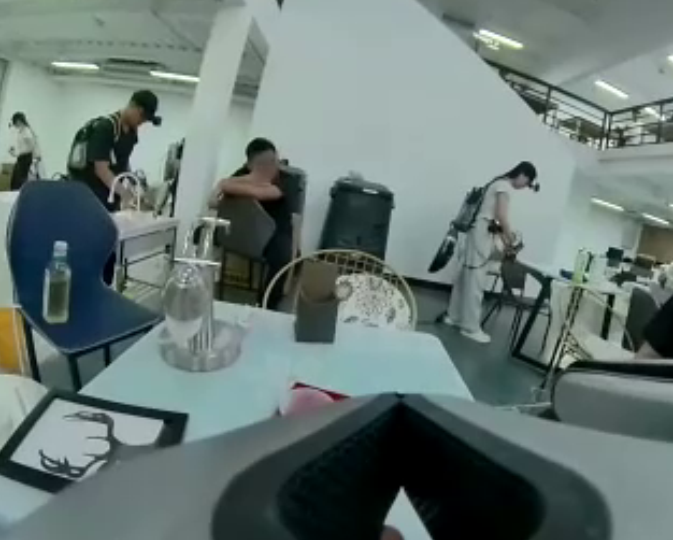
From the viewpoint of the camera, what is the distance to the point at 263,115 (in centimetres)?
305.1

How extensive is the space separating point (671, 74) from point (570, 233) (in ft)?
10.439

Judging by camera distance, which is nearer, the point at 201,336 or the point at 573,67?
the point at 201,336

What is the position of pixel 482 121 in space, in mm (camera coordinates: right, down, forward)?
(1521, -1573, 2977)

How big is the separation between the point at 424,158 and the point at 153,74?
4.138 m

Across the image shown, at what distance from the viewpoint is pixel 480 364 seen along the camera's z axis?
81.65 inches

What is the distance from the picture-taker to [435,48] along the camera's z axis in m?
2.833

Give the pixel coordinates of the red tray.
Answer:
[312, 399]

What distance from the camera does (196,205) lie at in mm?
2487

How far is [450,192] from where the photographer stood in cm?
314.0

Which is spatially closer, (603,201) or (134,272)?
(134,272)

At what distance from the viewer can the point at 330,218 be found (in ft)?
9.059

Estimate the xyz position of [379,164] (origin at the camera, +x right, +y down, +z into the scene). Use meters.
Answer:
(0.411, -1.047, 3.090)

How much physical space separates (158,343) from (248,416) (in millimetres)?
224

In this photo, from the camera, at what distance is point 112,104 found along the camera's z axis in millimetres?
4184

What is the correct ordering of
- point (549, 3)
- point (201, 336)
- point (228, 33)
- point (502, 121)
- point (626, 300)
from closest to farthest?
1. point (201, 336)
2. point (626, 300)
3. point (228, 33)
4. point (502, 121)
5. point (549, 3)

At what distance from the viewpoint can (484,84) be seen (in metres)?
2.896

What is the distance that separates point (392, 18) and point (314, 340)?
3532mm
